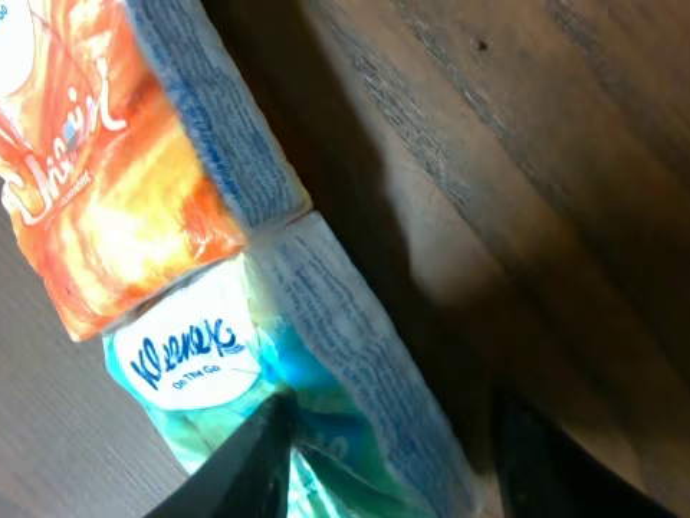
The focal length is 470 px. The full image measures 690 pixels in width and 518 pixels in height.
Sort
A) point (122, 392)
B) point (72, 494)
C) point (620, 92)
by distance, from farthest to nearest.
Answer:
point (72, 494) → point (122, 392) → point (620, 92)

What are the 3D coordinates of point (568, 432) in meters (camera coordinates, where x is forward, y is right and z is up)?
(0.093, 0.046, -0.036)

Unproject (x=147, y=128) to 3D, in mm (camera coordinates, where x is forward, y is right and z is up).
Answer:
(72, -30, 20)

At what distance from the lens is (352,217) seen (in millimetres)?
97

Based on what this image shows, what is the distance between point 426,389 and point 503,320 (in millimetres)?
21

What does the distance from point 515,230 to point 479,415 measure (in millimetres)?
42

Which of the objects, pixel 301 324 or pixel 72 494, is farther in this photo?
pixel 72 494

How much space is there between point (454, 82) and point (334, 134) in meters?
0.025

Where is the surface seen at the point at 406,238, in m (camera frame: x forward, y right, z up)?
(0.093, 0.012, 0.004)

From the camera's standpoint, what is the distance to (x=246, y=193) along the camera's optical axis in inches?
2.91

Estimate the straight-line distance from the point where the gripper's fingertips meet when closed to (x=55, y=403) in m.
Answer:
0.120

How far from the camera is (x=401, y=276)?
0.097 metres

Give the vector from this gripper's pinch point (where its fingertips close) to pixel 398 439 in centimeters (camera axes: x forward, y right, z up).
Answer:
(-1.0, 0.4, 0.1)

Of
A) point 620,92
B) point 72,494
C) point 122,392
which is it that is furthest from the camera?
point 72,494

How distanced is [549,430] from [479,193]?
42mm

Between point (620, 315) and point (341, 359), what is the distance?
2.03 inches

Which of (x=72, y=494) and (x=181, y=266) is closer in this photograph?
(x=181, y=266)

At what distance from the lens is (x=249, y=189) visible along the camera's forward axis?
0.245ft

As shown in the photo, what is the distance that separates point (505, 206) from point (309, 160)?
0.131 ft

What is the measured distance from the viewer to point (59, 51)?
7.6cm

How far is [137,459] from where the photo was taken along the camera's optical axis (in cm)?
15.2

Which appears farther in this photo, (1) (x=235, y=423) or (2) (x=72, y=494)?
(2) (x=72, y=494)

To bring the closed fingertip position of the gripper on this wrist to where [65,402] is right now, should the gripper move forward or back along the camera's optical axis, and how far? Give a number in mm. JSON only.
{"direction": "forward", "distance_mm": 61}

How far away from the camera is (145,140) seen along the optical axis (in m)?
0.073

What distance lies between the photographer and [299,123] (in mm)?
94

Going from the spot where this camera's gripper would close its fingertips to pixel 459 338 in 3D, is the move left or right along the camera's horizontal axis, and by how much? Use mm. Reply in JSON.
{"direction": "right", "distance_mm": 18}

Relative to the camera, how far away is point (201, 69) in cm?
7.4
